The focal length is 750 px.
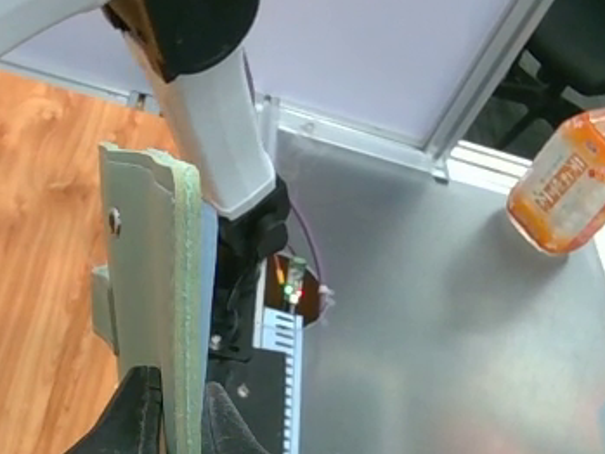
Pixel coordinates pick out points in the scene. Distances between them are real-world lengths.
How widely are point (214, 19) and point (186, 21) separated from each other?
1.7 centimetres

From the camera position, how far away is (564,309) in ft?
2.88

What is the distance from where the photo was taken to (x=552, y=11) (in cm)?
240.0

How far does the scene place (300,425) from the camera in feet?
2.10

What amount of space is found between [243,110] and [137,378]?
36.9cm

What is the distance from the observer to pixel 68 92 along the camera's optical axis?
83.4 centimetres

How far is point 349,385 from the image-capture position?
0.69 meters

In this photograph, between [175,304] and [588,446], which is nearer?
[175,304]

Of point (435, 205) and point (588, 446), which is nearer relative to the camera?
point (588, 446)

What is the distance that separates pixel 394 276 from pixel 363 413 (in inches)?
7.30

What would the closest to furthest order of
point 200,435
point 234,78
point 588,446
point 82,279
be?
point 200,435 < point 234,78 < point 82,279 < point 588,446

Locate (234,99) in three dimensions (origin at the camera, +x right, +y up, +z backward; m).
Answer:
(-0.043, 0.078, -0.471)

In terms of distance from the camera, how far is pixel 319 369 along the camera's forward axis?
2.272ft

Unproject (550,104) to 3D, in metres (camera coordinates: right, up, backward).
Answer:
(0.785, 0.387, -2.609)

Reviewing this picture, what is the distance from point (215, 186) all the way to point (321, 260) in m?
0.27

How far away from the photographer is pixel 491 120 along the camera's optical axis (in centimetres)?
271.5

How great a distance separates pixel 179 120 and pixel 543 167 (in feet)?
1.81

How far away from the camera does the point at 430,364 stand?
2.452 ft

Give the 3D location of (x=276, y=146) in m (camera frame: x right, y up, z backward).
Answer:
(-0.034, 0.094, -0.901)

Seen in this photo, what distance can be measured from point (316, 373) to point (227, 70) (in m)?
0.34

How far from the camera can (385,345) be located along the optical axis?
2.437 ft

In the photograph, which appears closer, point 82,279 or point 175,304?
point 175,304

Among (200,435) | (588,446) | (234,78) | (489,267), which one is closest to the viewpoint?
(200,435)
